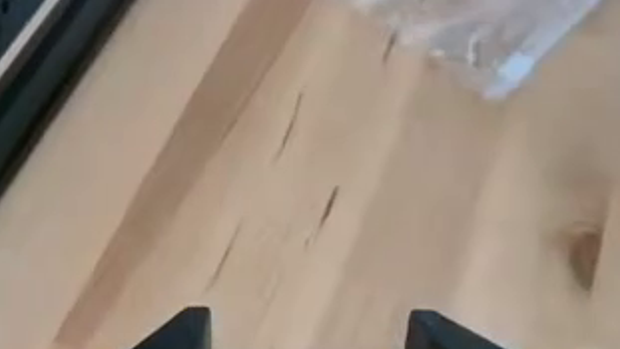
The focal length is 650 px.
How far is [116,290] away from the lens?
0.236 meters

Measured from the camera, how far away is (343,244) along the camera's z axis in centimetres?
24.8

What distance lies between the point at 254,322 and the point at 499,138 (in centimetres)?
12.7

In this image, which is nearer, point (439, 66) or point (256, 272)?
point (256, 272)

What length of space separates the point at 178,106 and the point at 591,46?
0.608ft

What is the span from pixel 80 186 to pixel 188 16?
101 millimetres

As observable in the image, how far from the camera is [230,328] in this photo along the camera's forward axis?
0.751 ft

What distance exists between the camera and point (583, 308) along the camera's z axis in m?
0.236

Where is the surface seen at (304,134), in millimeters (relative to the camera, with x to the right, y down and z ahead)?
(-3, -16, 275)

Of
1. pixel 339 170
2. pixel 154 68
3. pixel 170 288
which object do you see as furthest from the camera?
pixel 154 68

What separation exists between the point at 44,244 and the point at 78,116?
6.2 centimetres

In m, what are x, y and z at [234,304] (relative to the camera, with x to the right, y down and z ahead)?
(-0.028, 0.048, 0.234)

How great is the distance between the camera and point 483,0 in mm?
318

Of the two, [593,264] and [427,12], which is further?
[427,12]

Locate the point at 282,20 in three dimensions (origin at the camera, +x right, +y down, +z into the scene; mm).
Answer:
(-14, -71, 310)

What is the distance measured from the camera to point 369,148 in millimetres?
272

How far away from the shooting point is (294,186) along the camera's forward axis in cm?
26.2

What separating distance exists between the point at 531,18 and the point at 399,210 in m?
0.121

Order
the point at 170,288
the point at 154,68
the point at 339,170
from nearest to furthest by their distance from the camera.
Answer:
1. the point at 170,288
2. the point at 339,170
3. the point at 154,68

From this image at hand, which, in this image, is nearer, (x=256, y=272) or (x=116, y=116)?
(x=256, y=272)

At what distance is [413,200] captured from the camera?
0.259 metres

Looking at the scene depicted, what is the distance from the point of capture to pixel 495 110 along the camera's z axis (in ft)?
0.930

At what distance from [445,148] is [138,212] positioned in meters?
0.128
